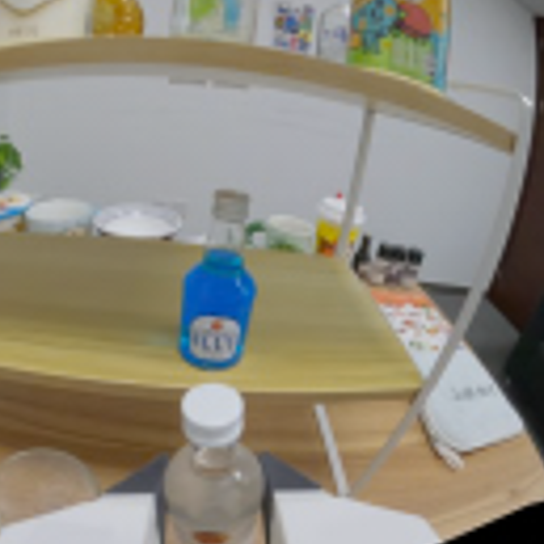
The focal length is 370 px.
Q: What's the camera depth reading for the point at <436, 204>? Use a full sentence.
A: From the look of it, the point at <436, 204> is 229 cm from the camera.
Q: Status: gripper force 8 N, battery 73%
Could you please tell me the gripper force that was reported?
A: 8 N
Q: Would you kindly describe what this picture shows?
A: A gripper holds a clear bottle with a white cap in front of a shelving unit, where a bottle of blue liquid stands near bowls, a mug and other household items.
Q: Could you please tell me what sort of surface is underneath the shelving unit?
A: A wooden-looking tabletop
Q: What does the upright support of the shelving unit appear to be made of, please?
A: White-painted metal, it seems
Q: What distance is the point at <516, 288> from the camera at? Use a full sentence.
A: From where the picture was taken, the point at <516, 288> is about 244 cm away.
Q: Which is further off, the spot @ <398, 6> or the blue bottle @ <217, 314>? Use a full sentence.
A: Seen from the camera, of the spot @ <398, 6> and the blue bottle @ <217, 314> the further one is the blue bottle.
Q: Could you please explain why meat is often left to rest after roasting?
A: Resting helps the meat keep more of its juices when it is carved.
